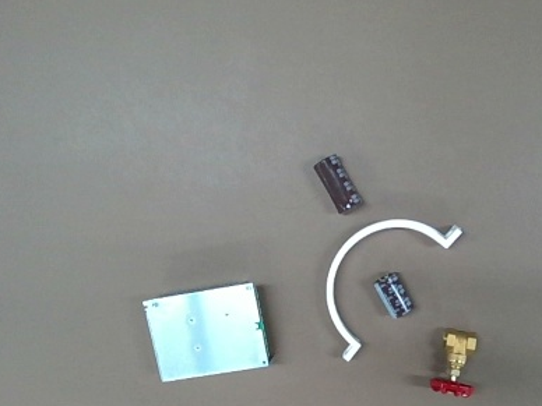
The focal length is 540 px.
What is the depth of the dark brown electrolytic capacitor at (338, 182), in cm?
58.6
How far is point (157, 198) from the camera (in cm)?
63.5
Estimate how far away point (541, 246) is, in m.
0.62
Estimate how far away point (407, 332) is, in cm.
64.6
